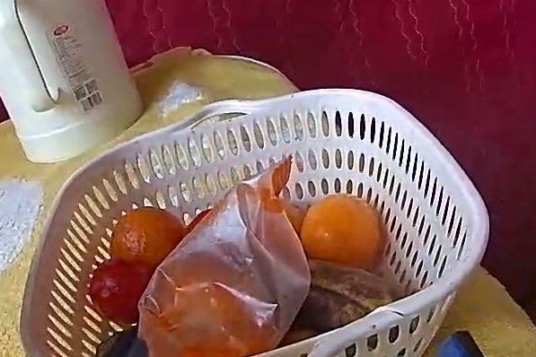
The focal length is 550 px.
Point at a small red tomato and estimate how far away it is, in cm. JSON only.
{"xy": [118, 285], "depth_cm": 21.8}
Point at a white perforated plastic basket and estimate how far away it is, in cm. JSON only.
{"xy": [347, 139], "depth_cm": 27.8}
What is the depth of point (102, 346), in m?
0.207
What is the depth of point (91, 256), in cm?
24.3
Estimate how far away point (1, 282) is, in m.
0.325
